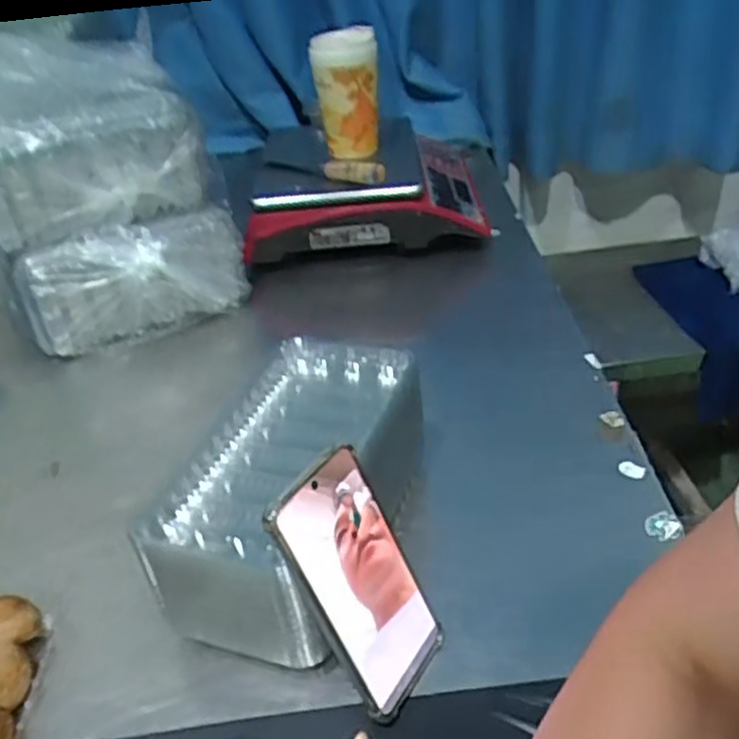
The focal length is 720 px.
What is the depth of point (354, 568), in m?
0.428
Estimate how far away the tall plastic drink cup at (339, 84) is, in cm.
95.8
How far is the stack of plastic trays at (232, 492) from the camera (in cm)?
54.3
